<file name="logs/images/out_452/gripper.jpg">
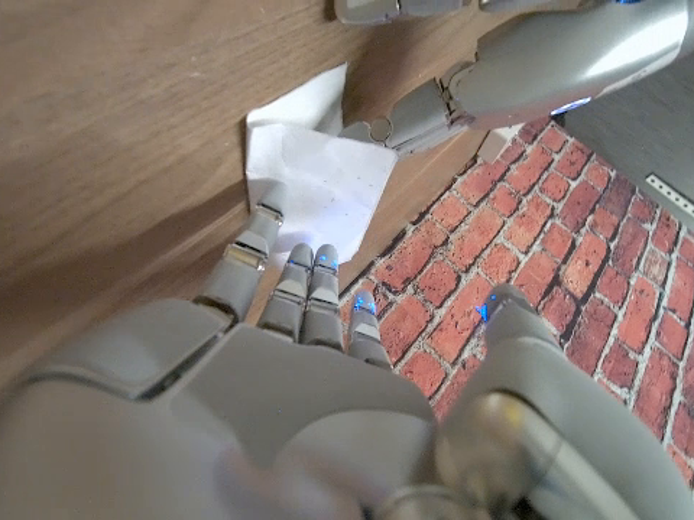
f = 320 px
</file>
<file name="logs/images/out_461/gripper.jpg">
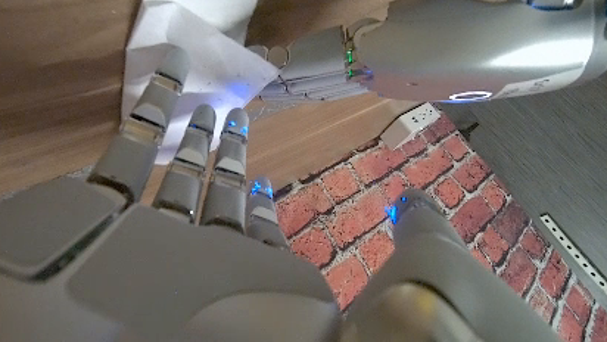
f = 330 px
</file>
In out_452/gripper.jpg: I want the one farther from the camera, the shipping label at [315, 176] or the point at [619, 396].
Between the shipping label at [315, 176] and the point at [619, 396], the more distant from the lens is the point at [619, 396].
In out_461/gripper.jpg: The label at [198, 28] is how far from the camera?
The label at [198, 28] appears at a camera distance of 14.6cm.
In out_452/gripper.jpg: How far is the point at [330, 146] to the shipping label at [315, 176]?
Measured in 3D, the distance from the point at [330, 146] to the shipping label at [315, 176] is 1.6cm.
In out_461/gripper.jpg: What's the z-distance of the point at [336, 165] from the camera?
The distance between the lens and the point at [336, 165] is 69.8cm.
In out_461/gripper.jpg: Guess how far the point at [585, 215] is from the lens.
Along the camera's viewing axis, the point at [585, 215] is 166.2cm out.
